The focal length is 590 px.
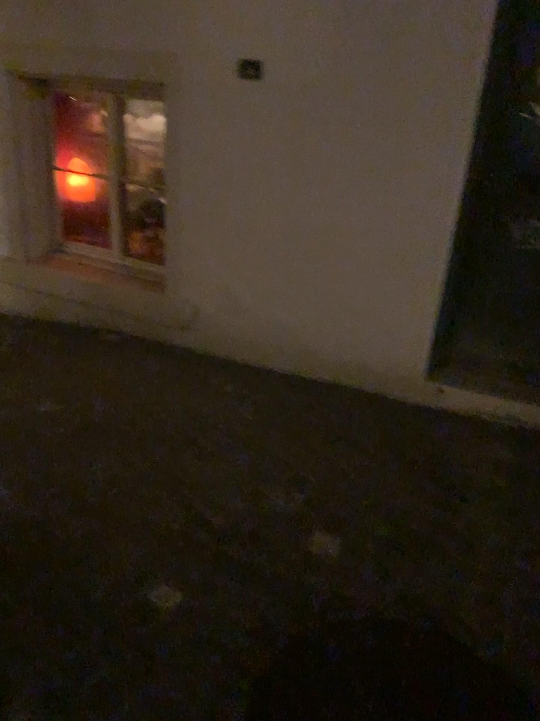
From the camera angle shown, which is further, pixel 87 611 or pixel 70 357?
pixel 70 357

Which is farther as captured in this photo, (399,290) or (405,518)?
(399,290)

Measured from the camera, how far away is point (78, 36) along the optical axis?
287cm

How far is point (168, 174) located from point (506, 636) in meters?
2.41

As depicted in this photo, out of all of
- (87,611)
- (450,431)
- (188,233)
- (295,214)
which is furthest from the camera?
(188,233)

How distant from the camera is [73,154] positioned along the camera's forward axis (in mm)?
3877

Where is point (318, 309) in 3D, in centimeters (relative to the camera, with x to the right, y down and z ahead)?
(23, -20, 285)

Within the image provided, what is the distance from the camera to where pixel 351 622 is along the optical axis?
5.39ft

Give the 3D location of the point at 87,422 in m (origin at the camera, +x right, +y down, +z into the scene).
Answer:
(-0.77, 0.30, 2.52)

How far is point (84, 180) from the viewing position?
147 inches

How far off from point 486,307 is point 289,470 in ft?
4.05

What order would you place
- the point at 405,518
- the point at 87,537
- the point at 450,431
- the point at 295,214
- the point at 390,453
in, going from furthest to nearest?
the point at 295,214 > the point at 450,431 > the point at 390,453 > the point at 405,518 > the point at 87,537

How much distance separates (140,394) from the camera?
2756 mm

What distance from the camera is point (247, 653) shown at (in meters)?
1.52

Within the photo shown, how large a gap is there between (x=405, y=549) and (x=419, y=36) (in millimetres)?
1875

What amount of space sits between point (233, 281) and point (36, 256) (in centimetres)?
145

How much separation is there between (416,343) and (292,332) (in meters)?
0.61

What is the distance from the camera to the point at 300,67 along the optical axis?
2498 mm

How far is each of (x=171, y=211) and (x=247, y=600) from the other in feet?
6.54

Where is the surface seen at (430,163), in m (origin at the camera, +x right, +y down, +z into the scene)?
(0.65, -0.76, 2.40)

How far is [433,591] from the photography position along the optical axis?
175 cm

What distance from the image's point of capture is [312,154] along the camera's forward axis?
260 cm

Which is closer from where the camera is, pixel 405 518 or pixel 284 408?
pixel 405 518
